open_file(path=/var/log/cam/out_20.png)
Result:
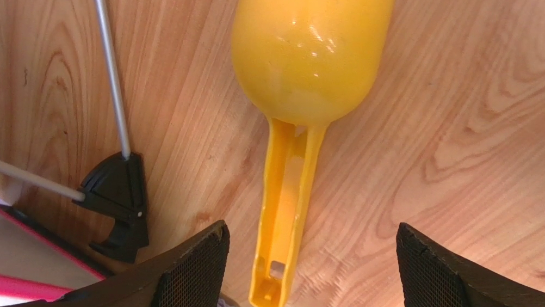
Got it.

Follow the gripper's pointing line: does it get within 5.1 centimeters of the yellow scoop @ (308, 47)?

No.

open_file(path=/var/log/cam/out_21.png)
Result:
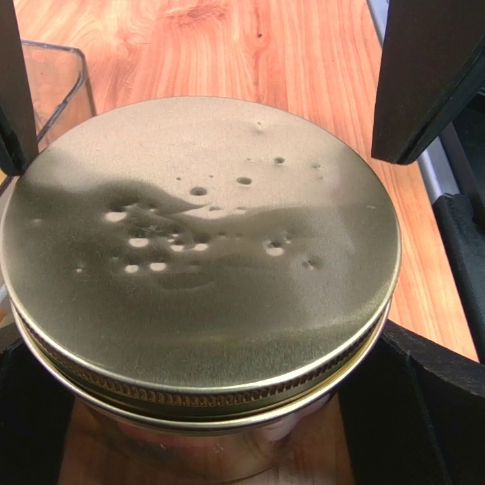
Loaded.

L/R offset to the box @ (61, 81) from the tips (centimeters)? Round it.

left by 5

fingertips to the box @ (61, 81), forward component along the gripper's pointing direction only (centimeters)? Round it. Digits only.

5

